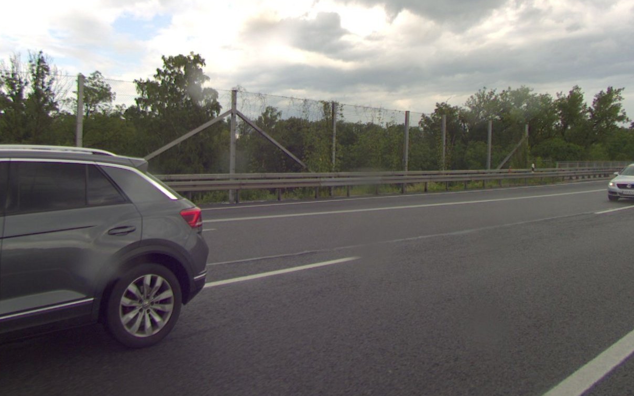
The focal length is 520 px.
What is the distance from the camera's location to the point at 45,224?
136 inches

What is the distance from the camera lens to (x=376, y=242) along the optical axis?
30.4ft

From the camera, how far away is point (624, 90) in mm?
79451

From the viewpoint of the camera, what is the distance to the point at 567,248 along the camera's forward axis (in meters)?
9.10

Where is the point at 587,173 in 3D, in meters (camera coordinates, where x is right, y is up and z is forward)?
(20.79, 1.96, 42.85)

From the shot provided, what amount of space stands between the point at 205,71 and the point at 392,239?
47.3 meters

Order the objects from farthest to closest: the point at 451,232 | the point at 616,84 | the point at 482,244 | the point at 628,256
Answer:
1. the point at 616,84
2. the point at 451,232
3. the point at 482,244
4. the point at 628,256

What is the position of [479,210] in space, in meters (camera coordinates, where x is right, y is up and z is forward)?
(4.56, -0.32, 15.44)

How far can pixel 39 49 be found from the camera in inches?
2425

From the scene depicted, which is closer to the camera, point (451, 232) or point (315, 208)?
point (451, 232)

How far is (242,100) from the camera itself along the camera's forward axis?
20414 mm

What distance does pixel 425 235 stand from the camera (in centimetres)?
1027

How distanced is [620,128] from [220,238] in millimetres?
87595

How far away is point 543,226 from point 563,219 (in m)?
1.48

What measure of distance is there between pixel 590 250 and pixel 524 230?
2.47m

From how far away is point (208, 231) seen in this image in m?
10.2

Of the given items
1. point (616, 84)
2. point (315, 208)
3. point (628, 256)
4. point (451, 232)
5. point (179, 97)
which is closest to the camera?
point (628, 256)

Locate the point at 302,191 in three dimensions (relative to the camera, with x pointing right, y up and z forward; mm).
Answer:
(-679, 293, 23519)

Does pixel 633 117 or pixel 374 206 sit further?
pixel 633 117

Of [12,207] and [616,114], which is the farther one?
[616,114]

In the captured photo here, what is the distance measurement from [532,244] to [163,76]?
5012cm

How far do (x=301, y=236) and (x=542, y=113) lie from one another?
7909cm

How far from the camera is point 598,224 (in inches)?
496
